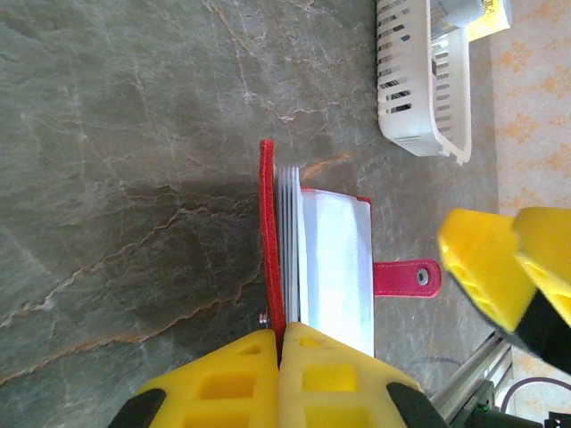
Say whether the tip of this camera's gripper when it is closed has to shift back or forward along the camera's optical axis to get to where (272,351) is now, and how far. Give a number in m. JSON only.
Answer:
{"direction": "back", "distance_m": 0.017}

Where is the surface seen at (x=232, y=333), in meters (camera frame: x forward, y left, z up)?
(0.140, 0.020, -0.048)

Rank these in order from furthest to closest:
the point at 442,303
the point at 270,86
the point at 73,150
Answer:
1. the point at 442,303
2. the point at 270,86
3. the point at 73,150

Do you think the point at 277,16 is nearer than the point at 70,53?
No

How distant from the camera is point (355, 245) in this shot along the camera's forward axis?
193 millimetres

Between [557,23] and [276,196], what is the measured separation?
80.3 cm

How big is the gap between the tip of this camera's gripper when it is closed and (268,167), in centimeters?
4.9

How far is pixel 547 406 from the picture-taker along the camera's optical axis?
23.58 inches

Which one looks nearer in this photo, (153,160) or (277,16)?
(153,160)

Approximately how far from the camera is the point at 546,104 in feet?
2.071

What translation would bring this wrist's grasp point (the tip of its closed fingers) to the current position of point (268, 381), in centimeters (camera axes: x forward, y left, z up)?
(-2.9, 0.3, 0.4)

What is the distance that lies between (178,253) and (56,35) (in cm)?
7.4

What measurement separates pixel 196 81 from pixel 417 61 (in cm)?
16.0

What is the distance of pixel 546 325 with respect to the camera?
166 millimetres

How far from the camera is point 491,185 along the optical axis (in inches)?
22.48

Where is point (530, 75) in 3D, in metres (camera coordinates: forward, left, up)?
(0.650, -0.466, 0.261)

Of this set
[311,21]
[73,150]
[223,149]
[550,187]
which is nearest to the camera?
[73,150]

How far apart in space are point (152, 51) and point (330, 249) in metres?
0.116

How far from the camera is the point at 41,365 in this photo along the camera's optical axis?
9.1cm

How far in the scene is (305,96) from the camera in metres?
0.187

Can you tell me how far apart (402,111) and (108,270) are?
0.205 meters

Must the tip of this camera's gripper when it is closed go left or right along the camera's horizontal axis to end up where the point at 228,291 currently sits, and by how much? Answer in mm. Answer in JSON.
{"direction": "left", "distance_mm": 22}

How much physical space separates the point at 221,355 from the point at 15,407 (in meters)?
0.057

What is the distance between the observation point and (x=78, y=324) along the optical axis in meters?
0.098

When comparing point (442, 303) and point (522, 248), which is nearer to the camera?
point (522, 248)

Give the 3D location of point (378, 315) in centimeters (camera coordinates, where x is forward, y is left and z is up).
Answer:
(23.8, -6.6, -6.8)

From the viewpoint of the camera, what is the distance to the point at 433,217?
13.28 inches
